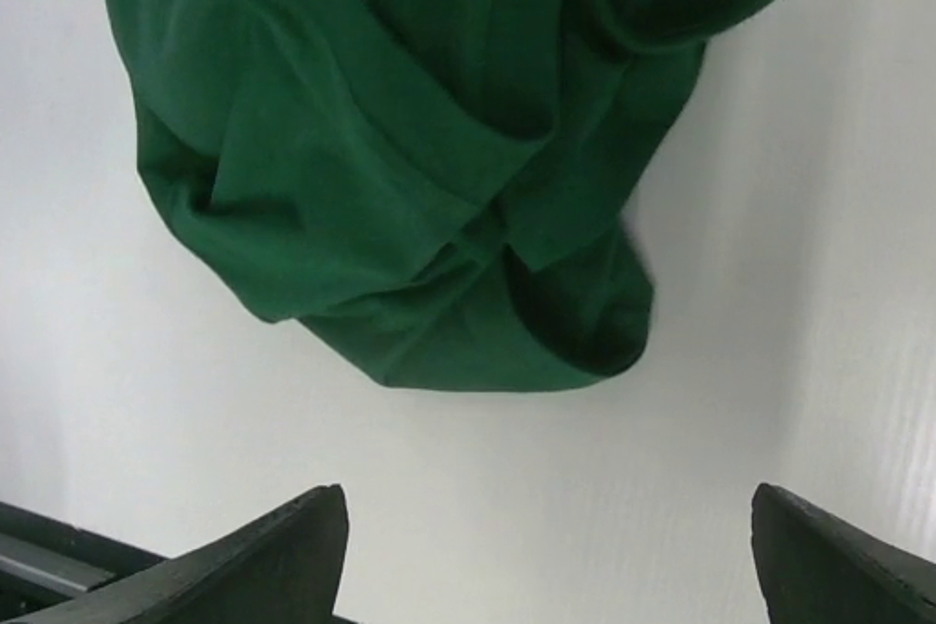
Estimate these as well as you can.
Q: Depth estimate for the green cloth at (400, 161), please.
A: 0.223 m
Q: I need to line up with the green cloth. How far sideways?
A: left: 0.044 m
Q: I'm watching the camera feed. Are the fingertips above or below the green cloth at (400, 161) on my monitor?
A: below
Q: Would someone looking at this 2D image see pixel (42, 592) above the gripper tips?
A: no
